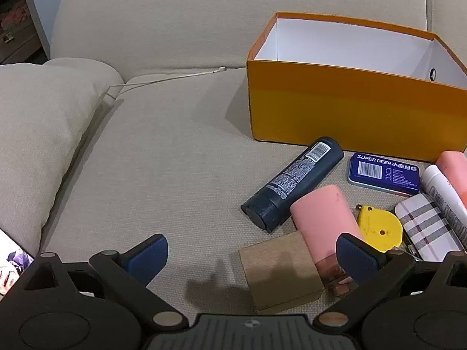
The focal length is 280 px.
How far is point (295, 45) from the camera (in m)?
0.461
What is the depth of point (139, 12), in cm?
53.1
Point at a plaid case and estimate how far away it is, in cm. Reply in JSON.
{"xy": [428, 233], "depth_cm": 24.6}
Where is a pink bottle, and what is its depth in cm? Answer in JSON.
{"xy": [457, 178], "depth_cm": 26.7}
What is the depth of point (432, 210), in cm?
26.3
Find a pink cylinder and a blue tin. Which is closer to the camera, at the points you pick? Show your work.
Pink cylinder: at (320, 219), depth ~ 24.0 cm
Blue tin: at (384, 172), depth ~ 30.7 cm
Compare the depths: 24.0 < 30.7
Answer: pink cylinder
